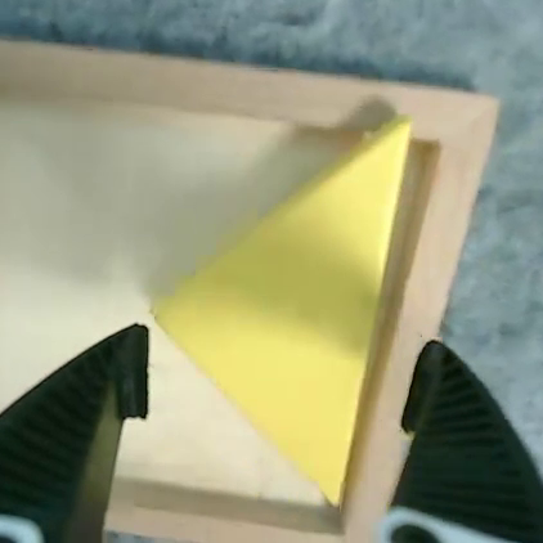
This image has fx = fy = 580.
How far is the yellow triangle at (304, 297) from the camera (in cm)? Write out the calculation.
True span ≈ 3.9 cm
Opposite edges: (193, 275), (376, 312)
Span in pixels = √((376 − 193)² + (312 − 275)²) = 187 px
Distance from the camera = focal length × true span ÷ span in pixels = 580 × 3.9 ÷ 187 = 12.1 cm
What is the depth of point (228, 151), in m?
0.128
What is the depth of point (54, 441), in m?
0.088
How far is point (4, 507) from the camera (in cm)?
7.8
